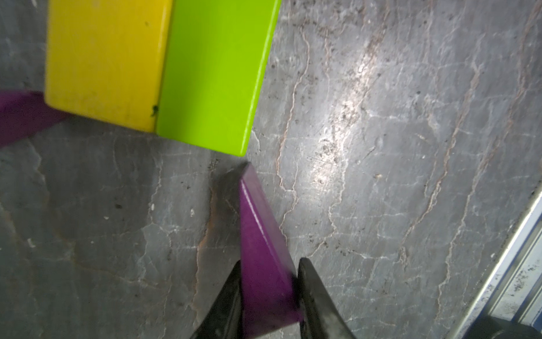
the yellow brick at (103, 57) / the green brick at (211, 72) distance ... 0.030 m
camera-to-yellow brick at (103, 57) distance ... 0.053 m
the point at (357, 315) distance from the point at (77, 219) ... 0.166 m
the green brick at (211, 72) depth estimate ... 0.057 m
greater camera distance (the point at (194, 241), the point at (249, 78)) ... The point at (194, 241)
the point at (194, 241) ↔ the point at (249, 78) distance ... 0.083 m
